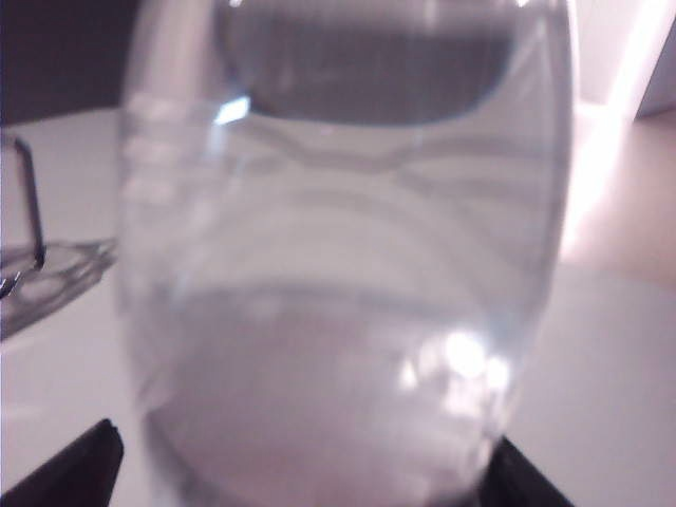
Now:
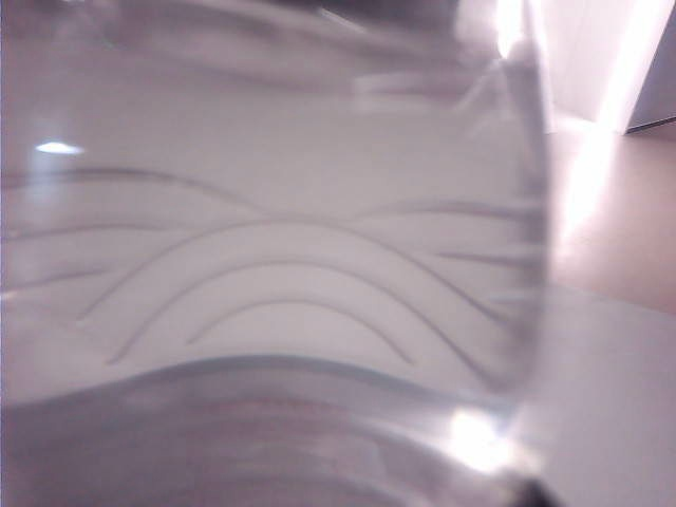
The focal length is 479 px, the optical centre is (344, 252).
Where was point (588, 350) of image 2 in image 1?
[592, 319]
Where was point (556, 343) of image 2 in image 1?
[561, 312]
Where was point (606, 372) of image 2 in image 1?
[608, 339]
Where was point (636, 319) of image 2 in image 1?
[638, 292]
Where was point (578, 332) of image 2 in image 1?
[582, 302]
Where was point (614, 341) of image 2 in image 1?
[616, 312]
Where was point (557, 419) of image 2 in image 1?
[560, 379]
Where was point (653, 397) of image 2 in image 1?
[651, 363]
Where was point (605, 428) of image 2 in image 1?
[606, 388]
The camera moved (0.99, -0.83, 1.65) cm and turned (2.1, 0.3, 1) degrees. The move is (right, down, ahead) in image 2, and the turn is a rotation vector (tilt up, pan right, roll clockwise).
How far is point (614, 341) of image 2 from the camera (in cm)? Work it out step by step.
Match in image 1: (616, 312)
Lens distortion: small
Without the rotation = (616, 312) rotated by (-2.1, -0.3, -1) degrees = (615, 325)
Disparity in y = 325 - 341 = -16 px
Pixels from centre = 325 - 252 = 73 px
Depth = (focal length × move down - pixels from centre × move ahead) / disparity = (479 × (-0.83) - 73 × 1.65) / (-16) = (-397.57 - 120.45) / (-16) = -518.02 / (-16) = 32.4 cm
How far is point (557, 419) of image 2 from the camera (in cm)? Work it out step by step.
Match in image 1: (560, 379)
Lens distortion: small
Without the rotation = (560, 379) rotated by (-2.1, -0.3, -1) degrees = (562, 394)
Disparity in y = 394 - 419 = -25 px
Pixels from centre = 394 - 252 = 142 px
Depth = (focal length × move down - pixels from centre × move ahead) / disparity = (479 × (-0.83) - 142 × 1.65) / (-25) = (-397.57 - 234.3) / (-25) = -631.87 / (-25) = 25.3 cm
